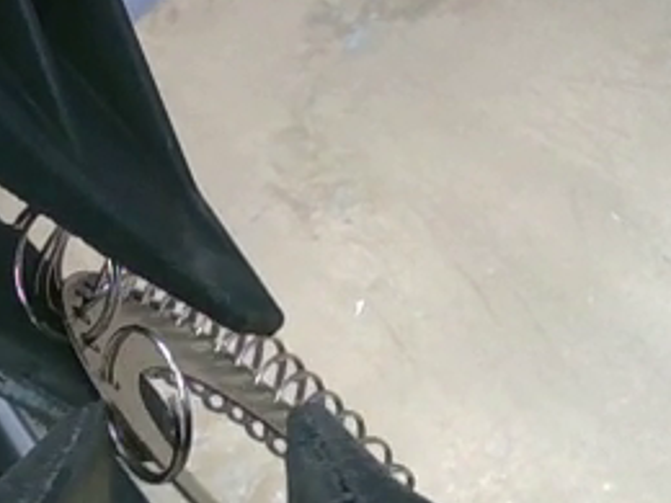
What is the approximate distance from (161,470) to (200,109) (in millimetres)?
482

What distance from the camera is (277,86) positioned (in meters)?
0.604

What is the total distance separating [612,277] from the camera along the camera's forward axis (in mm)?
469

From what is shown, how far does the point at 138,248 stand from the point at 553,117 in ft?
1.334

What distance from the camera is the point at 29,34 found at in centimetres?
14.8

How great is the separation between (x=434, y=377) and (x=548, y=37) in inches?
7.60

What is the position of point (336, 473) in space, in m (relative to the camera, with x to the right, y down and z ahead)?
(0.000, 0.024, 0.110)

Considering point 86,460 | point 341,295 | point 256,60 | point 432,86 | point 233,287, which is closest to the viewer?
point 86,460

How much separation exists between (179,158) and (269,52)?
1.531 feet

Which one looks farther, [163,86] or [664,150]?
[163,86]

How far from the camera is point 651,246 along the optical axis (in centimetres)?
47.0

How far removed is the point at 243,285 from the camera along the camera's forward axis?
0.495 ft

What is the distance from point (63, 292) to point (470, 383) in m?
0.325

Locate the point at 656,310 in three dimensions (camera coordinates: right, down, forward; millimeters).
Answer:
(136, 26, 454)

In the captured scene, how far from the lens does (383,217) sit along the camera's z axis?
1.739 ft

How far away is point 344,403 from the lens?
1.592ft

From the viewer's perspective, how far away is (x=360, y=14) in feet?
1.988

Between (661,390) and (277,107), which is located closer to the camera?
(661,390)

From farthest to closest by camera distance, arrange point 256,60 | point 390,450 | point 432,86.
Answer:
point 256,60
point 432,86
point 390,450

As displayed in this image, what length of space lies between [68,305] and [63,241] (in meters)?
0.020

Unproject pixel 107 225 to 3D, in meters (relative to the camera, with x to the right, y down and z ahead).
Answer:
(-0.032, -0.004, 0.142)

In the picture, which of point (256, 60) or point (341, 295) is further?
point (256, 60)

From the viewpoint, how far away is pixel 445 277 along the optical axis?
1.642 feet
